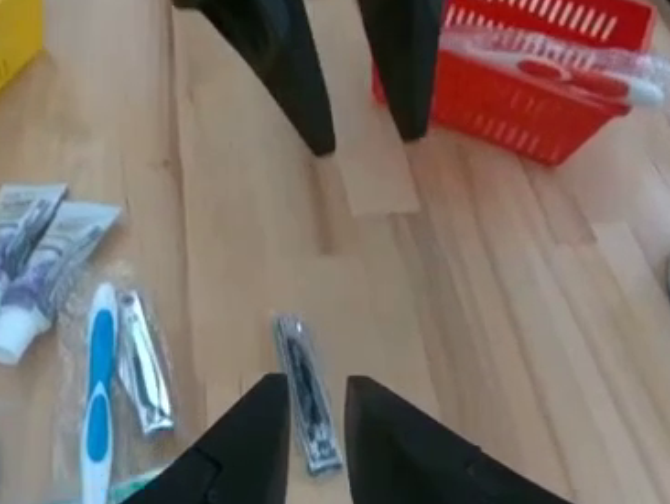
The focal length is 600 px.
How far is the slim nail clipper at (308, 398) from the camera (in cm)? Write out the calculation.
Physical size: about 7.9 cm
Edges: (288, 315), (326, 472)
Size in pixels = sqrt((326 - 288)^2 + (472 - 315)^2) = 162 px
Distance = focal length * physical size / size in pixels = 600 * 7.9 / 162 = 29.3 cm
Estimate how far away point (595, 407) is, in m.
0.282
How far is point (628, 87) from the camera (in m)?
0.300
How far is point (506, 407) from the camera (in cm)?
28.0
